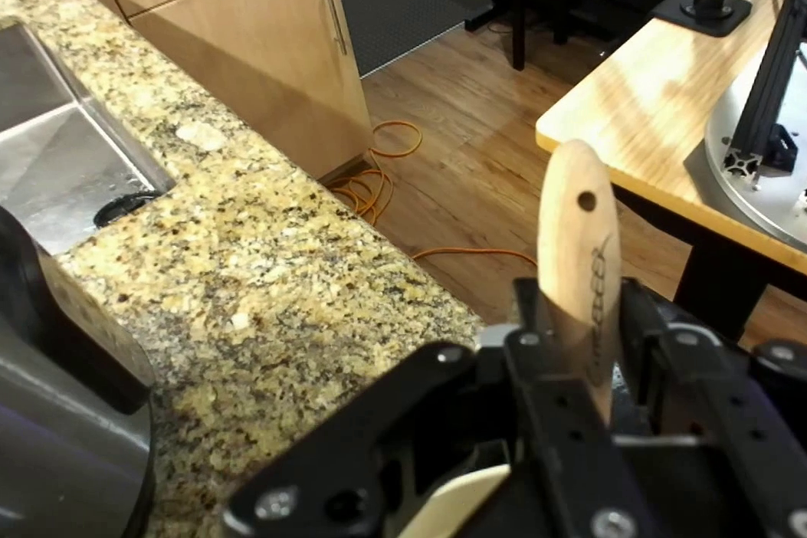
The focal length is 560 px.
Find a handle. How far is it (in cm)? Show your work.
Position in the image: (579, 242)
Edge pixels: (539, 282), (620, 281)
Size in the image = √((620 - 539)² + (282 - 281)²) = 81 px
Real size ≈ 2.2 cm
Distance = focal length × real size / size in the image = 560 × 2.2 / 81 = 15.2 cm
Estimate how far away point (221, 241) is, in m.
0.484
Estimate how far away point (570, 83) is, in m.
2.046
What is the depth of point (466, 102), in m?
2.008
